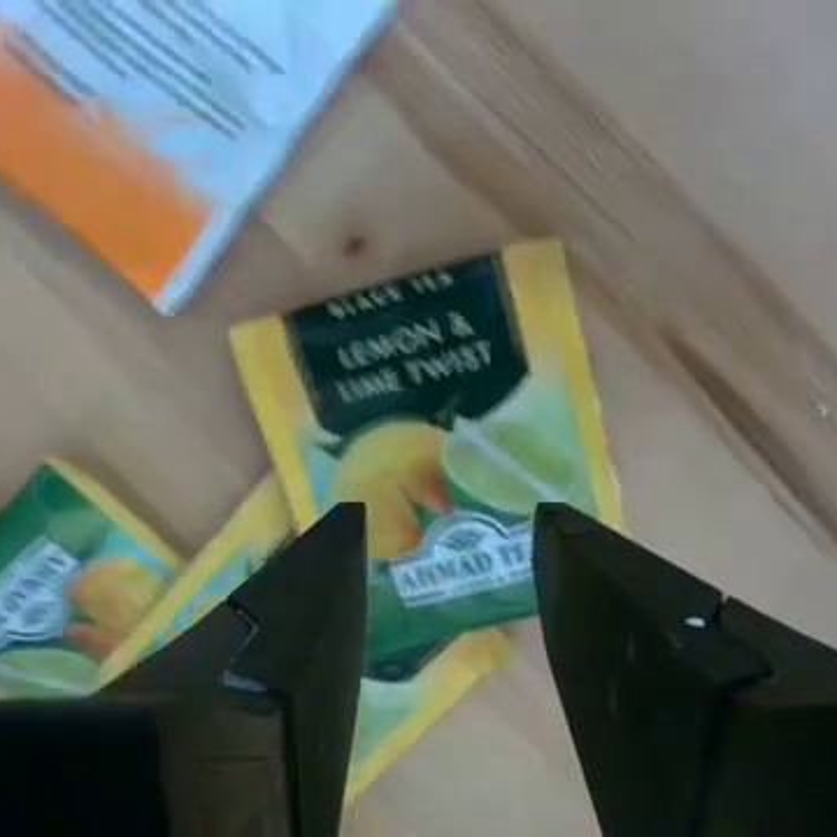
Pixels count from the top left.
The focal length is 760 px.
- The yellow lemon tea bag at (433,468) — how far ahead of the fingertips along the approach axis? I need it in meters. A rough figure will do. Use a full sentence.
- For the fingertips to be even with the yellow lemon tea bag at (433,468), the arm must advance 0.04 m.
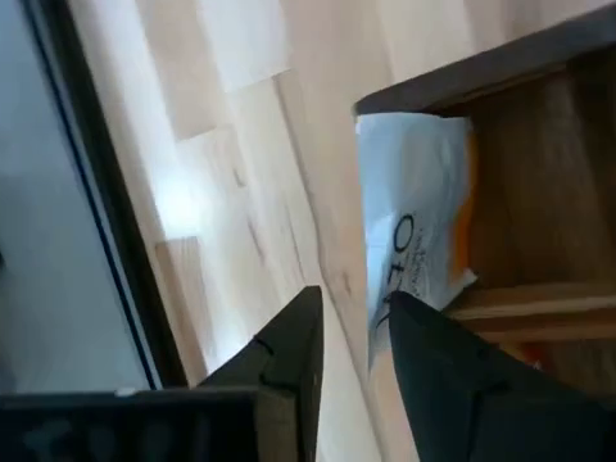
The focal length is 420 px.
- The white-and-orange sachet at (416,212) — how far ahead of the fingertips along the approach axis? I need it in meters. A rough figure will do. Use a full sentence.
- For the fingertips to be even with the white-and-orange sachet at (416,212), the arm must advance 0.02 m.
